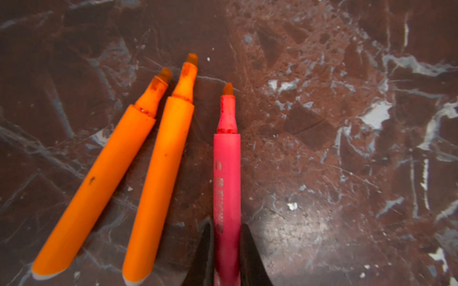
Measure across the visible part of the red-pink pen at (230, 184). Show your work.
Real size ~ 1.4 cm
Opposite edges: (213, 184), (240, 184)
Size in pixels = 240 - 213 = 27 px
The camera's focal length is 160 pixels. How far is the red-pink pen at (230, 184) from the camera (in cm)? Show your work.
Depth = focal length * real size / size in pixels = 160 * 1.4 / 27 = 8.3 cm
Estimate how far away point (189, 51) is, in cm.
9.8
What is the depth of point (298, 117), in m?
0.102
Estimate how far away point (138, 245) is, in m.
0.086
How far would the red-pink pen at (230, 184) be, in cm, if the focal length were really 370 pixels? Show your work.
Depth = focal length * real size / size in pixels = 370 * 1.4 / 27 = 19.2 cm
